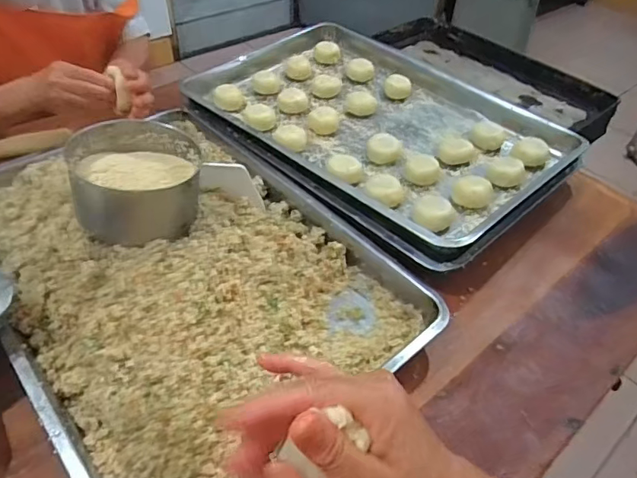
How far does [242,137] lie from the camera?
0.800 m

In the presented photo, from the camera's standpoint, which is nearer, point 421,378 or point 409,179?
point 421,378

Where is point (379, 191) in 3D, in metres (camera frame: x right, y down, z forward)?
(0.084, -0.066, 0.690)

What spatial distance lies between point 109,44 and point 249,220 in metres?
0.510

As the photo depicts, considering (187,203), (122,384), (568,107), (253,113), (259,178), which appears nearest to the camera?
(122,384)

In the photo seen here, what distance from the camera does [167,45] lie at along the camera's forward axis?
7.888ft

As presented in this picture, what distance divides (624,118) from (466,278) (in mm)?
2063

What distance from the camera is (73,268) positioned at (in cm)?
53.8

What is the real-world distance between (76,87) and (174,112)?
7.24 inches

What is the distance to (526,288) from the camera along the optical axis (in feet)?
2.174

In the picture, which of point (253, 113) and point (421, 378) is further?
point (253, 113)

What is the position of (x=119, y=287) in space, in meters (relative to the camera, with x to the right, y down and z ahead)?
(-0.206, 0.050, 0.523)

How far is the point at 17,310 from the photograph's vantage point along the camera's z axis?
1.769 ft

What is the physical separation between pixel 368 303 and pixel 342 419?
0.364 metres

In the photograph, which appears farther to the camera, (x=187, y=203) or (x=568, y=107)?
(x=568, y=107)

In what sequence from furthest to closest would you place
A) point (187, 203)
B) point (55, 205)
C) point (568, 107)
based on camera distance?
1. point (568, 107)
2. point (55, 205)
3. point (187, 203)

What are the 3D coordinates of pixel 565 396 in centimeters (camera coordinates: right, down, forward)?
(27.3, 17.4, 55.0)

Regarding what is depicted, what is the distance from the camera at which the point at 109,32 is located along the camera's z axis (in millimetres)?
882

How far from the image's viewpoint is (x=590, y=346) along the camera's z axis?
0.596 metres

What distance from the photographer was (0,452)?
18.98 inches

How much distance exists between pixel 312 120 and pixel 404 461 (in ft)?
2.138

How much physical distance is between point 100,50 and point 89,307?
22.14 inches

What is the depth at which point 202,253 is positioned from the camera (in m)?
0.545
